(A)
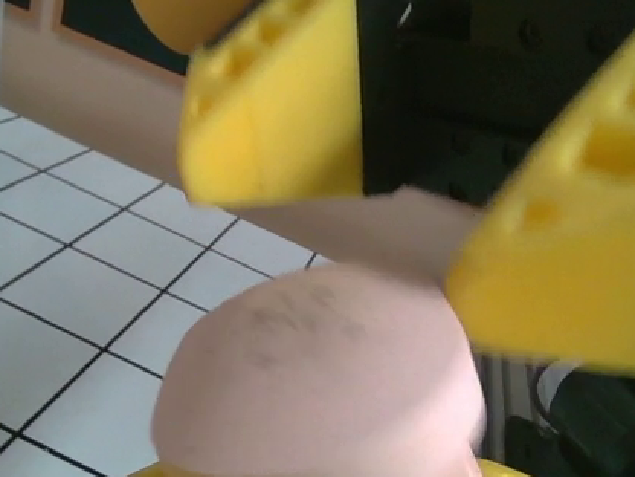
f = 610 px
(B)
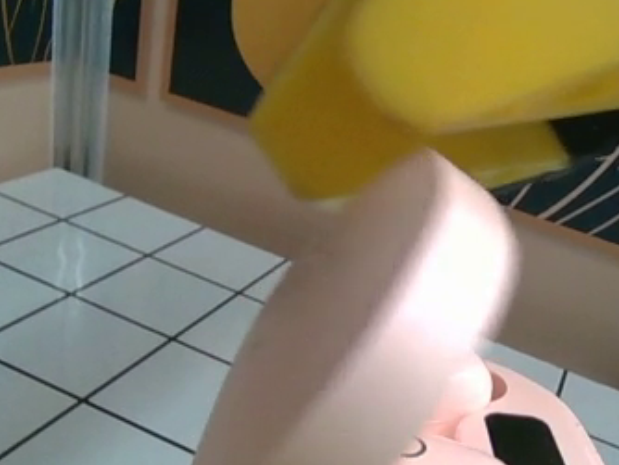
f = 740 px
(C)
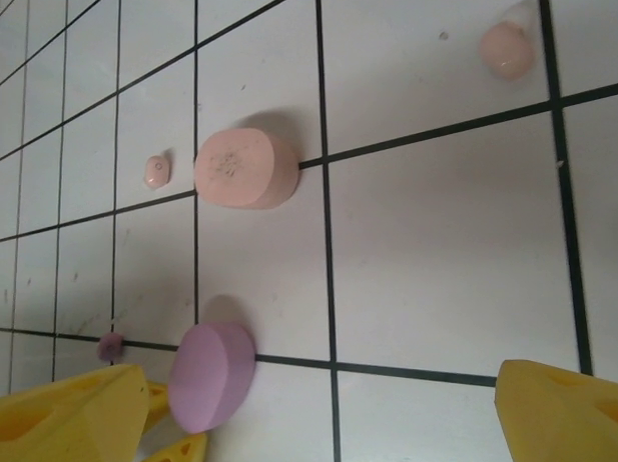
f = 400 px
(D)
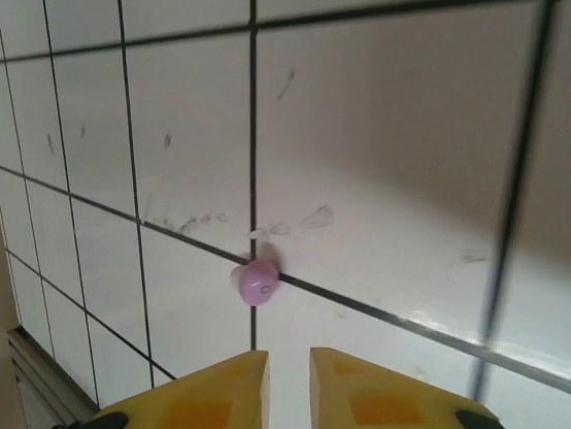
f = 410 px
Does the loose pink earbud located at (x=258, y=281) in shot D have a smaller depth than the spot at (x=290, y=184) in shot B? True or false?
False.

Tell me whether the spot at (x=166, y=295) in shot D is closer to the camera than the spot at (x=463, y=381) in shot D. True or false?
False.

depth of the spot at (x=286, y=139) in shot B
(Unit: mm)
111

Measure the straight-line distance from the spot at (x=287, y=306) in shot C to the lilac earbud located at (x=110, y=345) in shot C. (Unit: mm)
160

